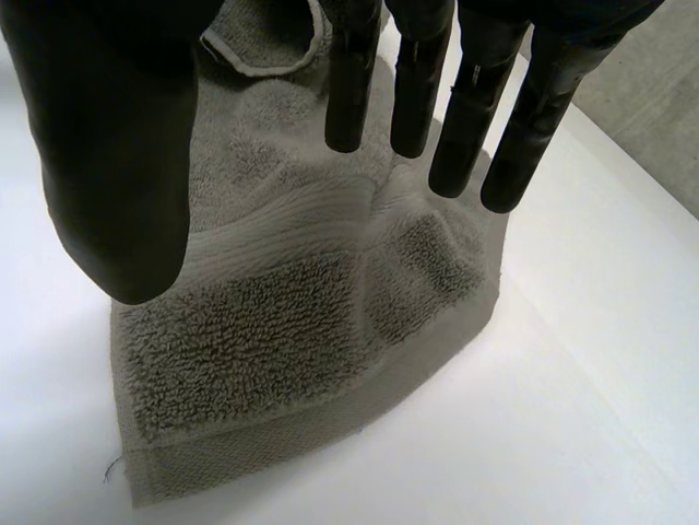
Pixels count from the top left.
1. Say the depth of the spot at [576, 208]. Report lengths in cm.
~45.0 centimetres
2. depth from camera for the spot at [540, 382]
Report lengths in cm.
~24.5 centimetres
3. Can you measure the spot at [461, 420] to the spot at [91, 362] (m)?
~0.168 metres
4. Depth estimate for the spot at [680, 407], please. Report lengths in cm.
~29.0 centimetres
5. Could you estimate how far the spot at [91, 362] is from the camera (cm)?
~17.4 centimetres
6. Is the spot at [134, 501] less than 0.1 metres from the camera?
no
